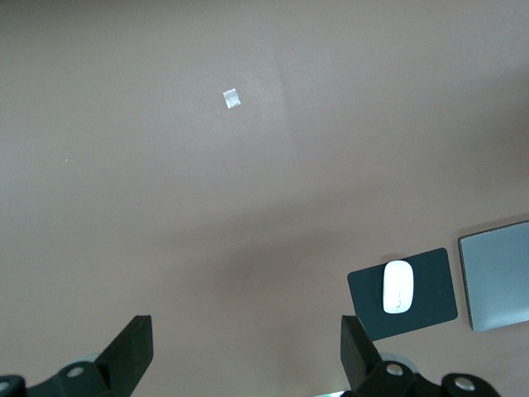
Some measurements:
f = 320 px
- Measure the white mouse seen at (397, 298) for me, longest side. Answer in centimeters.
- Somewhere around 10.9 centimeters.
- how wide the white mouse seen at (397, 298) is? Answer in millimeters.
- That'd be about 59 millimeters.
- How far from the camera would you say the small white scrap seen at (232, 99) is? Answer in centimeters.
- I'd say 57.5 centimeters.
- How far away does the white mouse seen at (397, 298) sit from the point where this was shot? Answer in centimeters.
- The white mouse seen at (397, 298) sits about 63.7 centimeters away.
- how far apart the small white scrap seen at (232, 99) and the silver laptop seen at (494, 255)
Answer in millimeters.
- My estimate is 600 millimeters.
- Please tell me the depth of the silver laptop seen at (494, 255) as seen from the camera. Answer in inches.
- It's roughly 25.2 inches from the lens.
